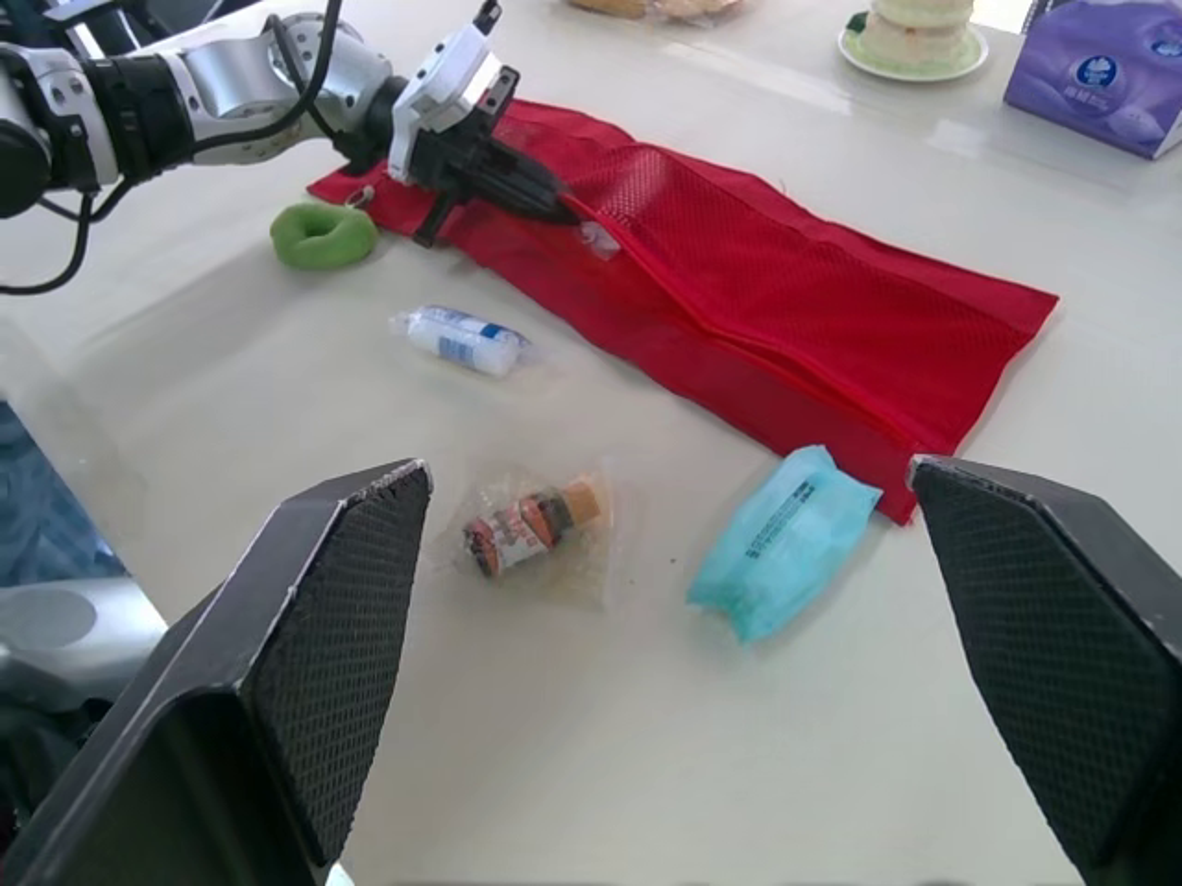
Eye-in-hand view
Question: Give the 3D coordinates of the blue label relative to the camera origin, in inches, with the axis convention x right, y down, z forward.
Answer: [13.9, -10.2, 19.4]

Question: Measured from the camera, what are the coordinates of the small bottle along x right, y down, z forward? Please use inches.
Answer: [-1.3, 1.6, 13.3]

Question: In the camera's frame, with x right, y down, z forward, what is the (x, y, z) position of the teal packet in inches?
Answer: [3.3, 1.6, 12.0]

